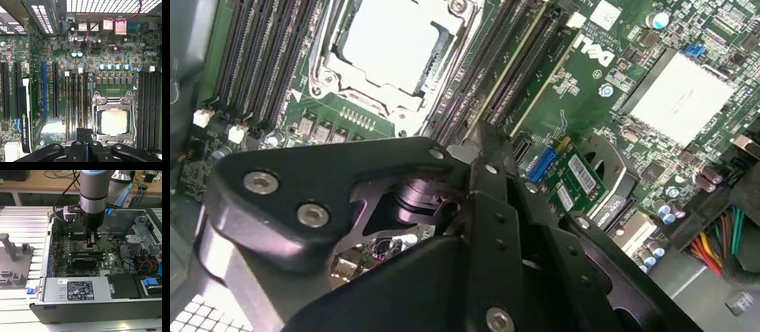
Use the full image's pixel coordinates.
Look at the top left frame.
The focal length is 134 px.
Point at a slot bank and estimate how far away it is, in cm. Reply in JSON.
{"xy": [148, 108], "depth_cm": 22.7}
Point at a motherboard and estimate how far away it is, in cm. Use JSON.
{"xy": [52, 53], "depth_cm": 21.8}
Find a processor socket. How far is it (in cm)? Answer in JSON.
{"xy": [113, 121], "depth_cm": 22.2}
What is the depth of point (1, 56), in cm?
21.5
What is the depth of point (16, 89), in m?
0.214
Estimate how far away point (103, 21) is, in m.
0.191
